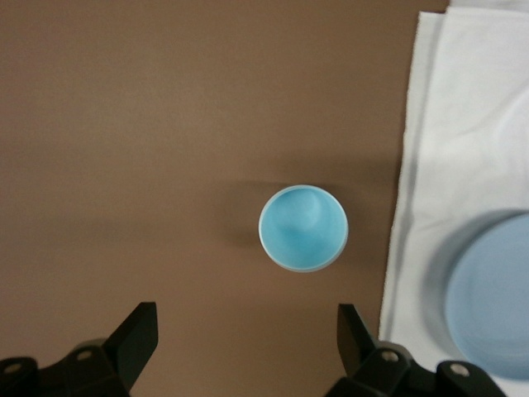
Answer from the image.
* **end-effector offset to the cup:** right by 5.0 centimeters, up by 1.5 centimeters and forward by 19.7 centimeters
